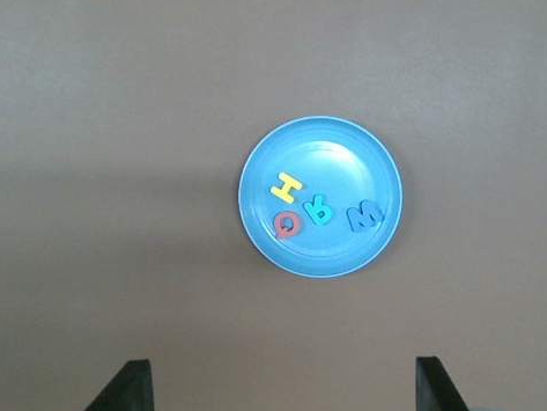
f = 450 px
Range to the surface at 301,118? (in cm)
55.2 centimeters
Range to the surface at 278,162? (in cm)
55.8 centimeters
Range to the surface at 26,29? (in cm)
57.8 centimeters
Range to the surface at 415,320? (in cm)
57.2 centimeters
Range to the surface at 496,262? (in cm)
54.6 centimeters
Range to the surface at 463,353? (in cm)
57.1 centimeters
